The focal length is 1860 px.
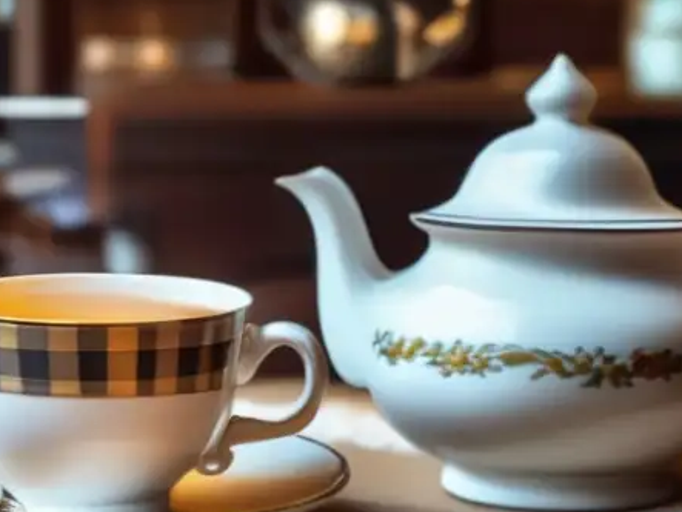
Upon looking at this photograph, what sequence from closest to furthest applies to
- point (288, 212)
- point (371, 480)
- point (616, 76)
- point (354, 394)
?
point (371, 480), point (354, 394), point (288, 212), point (616, 76)

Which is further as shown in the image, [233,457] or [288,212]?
[288,212]

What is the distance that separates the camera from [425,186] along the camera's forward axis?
2.93 meters

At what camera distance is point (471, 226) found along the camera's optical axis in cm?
90

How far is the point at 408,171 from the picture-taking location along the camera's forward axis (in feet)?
9.59

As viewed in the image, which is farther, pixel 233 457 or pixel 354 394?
pixel 354 394

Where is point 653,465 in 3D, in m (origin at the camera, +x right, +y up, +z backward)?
(0.15, -0.10, -0.91)

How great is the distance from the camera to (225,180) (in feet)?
9.62

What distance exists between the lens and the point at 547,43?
263 inches

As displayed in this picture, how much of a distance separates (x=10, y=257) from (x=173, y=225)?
392 millimetres

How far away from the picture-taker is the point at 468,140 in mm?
2897

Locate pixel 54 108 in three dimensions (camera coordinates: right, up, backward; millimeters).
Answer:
(-725, 374, -4688)

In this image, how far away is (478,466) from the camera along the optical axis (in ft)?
3.02

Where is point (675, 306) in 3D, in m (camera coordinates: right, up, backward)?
(0.16, -0.02, -0.89)

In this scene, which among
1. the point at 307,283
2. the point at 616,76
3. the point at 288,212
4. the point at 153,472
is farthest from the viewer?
the point at 616,76

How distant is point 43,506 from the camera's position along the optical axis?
0.83 metres

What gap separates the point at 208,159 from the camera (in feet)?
9.59

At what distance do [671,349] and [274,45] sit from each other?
2315 millimetres

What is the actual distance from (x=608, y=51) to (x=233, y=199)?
4317 millimetres

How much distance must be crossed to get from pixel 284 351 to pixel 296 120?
19.9 inches

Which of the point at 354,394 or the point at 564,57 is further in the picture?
the point at 354,394

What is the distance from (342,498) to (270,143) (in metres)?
1.97

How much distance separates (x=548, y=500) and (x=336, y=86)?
86.0 inches
